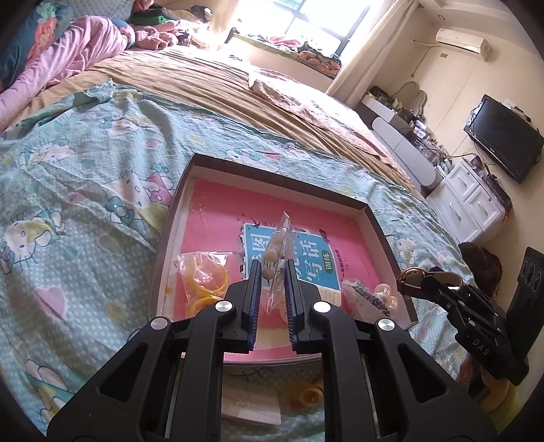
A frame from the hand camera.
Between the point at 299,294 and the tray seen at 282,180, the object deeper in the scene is the tray seen at 282,180.
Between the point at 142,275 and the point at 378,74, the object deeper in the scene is the point at 378,74.
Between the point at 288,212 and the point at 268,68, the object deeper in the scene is the point at 268,68.
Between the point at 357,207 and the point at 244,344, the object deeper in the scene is the point at 357,207.
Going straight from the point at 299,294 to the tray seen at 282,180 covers 22.5cm.
